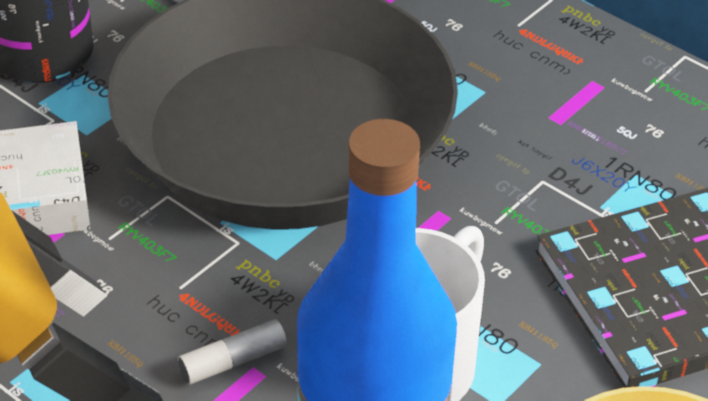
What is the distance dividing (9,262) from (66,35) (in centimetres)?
42.9

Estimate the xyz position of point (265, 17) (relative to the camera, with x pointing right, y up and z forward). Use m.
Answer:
(-0.065, 0.136, 1.182)

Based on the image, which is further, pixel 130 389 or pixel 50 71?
pixel 50 71

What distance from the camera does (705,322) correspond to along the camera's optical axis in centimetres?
98.5

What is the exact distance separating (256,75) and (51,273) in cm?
34.6

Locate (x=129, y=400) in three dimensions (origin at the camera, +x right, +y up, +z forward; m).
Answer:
(-0.114, -0.102, 0.810)

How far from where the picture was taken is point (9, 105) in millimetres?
1141

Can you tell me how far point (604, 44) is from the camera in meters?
1.202

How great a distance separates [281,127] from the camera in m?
1.124

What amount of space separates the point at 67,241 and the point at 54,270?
19.2 centimetres

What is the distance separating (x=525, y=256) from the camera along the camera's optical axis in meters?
1.043

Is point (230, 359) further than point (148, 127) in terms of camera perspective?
No

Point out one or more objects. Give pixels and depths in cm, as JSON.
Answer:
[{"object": "battery", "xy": [232, 352], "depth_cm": 96.0}]

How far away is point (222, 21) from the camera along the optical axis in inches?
46.22

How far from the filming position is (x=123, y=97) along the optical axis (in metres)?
1.097

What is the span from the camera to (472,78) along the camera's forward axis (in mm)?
1172

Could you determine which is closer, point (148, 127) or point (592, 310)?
point (592, 310)

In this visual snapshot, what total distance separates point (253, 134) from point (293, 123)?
3.0cm
